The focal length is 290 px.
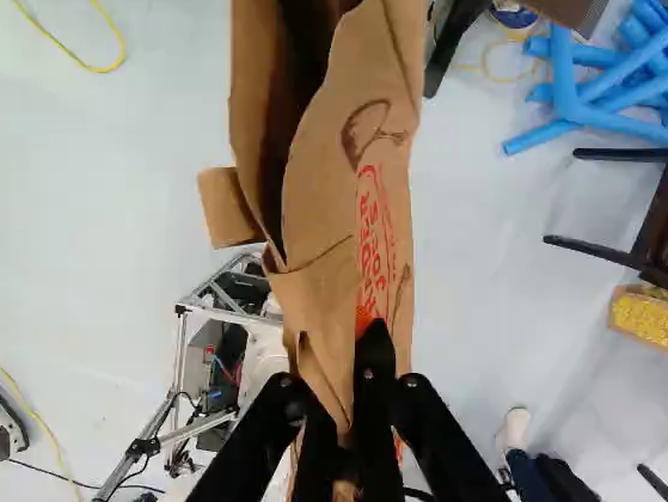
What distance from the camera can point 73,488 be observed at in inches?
63.56

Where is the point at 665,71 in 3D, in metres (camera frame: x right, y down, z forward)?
(1.124, -0.614, 0.888)

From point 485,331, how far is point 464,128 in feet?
3.00

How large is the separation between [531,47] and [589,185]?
60.1 centimetres

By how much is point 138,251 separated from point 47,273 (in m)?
0.43

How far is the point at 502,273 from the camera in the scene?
124.3 cm

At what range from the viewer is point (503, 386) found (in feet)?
4.61

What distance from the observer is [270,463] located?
107mm

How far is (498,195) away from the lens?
45.42 inches

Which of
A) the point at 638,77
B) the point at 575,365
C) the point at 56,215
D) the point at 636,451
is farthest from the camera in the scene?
the point at 636,451

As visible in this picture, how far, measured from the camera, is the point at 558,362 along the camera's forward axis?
1364 mm

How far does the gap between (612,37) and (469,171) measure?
2.234 ft

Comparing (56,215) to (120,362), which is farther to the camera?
(120,362)

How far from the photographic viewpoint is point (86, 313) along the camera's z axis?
4.341 ft

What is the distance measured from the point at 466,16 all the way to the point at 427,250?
31.15 inches

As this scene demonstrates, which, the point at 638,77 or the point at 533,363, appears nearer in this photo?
the point at 638,77

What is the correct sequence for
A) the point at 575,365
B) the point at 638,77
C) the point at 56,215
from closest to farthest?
1. the point at 638,77
2. the point at 56,215
3. the point at 575,365

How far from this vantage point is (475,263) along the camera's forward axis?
48.52 inches

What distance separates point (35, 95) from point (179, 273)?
2.702 ft

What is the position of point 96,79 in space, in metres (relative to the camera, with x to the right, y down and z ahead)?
(-0.855, -0.617, 1.065)

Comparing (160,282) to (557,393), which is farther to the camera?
(557,393)

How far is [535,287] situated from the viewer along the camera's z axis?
125.9 cm

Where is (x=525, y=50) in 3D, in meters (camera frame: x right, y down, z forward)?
(0.688, -0.721, 1.005)
